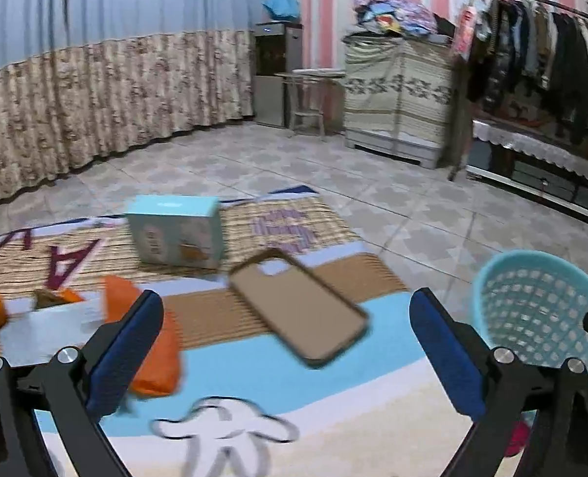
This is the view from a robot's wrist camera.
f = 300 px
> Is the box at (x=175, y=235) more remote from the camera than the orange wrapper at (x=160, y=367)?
Yes.
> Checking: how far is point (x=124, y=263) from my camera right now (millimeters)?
330 mm.
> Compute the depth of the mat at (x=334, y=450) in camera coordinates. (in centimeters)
16.9 cm.
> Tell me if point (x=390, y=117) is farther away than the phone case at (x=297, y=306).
Yes.
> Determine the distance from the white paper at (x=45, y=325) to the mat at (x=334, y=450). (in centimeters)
25.6 cm.
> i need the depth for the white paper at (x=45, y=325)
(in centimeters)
19.4 cm.
